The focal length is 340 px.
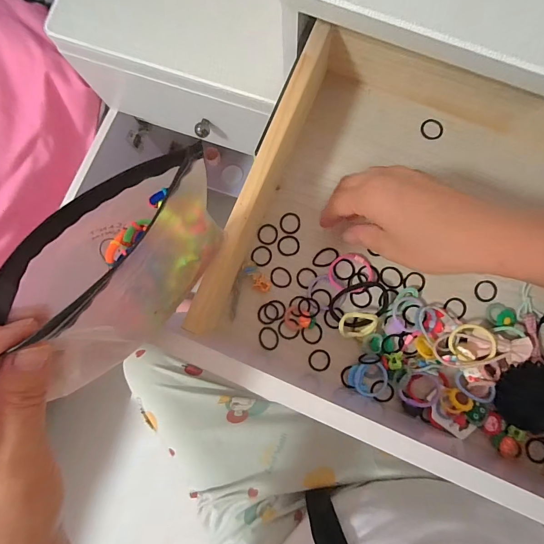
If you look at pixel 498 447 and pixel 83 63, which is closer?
pixel 498 447

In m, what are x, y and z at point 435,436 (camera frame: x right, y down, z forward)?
(0.146, 0.146, 0.300)

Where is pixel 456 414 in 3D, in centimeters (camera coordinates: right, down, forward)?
(16.3, 12.6, 29.6)

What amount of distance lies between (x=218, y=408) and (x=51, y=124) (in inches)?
19.76

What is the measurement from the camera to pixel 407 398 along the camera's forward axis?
301 millimetres

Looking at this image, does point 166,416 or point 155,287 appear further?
point 166,416

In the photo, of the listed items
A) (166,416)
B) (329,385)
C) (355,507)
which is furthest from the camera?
(166,416)

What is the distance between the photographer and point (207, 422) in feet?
1.50

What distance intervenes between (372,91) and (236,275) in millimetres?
231

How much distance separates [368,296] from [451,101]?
0.20 metres

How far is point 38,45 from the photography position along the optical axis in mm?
491

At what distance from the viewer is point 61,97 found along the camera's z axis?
1.699 feet

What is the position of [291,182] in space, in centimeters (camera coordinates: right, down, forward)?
(2.0, -9.0, 33.8)

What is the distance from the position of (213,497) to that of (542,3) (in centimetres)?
77.4

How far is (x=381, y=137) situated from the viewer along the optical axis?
13.38 inches

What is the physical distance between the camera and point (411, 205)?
0.22 m

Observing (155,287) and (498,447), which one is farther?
(498,447)

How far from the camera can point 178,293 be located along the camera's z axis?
206mm

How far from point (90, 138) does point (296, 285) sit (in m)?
0.48

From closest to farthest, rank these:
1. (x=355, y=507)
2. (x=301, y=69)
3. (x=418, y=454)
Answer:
(x=418, y=454) < (x=301, y=69) < (x=355, y=507)

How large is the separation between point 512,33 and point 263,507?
27.65 inches

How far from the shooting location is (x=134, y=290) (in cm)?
17.2

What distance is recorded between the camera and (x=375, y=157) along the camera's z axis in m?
0.34
